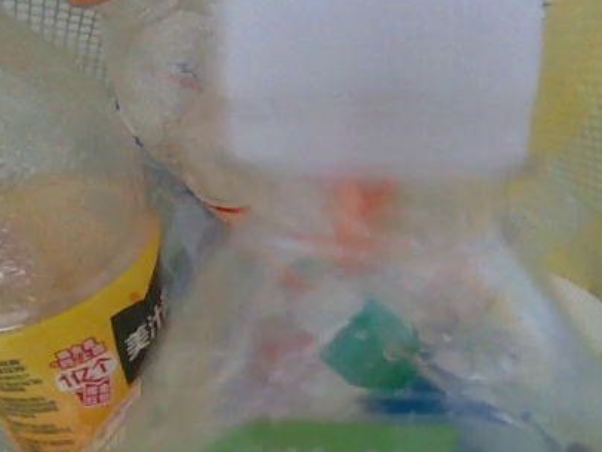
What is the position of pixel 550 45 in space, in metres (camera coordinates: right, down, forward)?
(0.054, -0.039, 0.123)

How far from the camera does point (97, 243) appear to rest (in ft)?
0.478

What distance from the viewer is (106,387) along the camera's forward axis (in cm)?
15.7

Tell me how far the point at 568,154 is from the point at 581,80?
25 millimetres

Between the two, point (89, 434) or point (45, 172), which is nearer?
point (45, 172)

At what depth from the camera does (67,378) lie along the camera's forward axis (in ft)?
0.489

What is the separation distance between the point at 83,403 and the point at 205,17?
103mm

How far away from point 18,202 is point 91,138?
0.86 inches

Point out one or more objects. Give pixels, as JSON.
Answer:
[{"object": "blurred green-labelled bottle", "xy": [358, 344]}]

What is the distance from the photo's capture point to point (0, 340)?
0.136 metres

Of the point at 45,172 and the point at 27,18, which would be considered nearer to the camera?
the point at 45,172

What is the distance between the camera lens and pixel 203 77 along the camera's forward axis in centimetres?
12.9

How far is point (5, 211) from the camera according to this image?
0.452ft

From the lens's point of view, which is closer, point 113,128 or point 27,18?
point 113,128

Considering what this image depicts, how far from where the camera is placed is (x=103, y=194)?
0.485ft

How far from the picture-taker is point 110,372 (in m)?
0.155

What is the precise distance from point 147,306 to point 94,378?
23 millimetres

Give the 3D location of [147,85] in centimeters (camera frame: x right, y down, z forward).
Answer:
(-3.3, -3.1, 13.2)
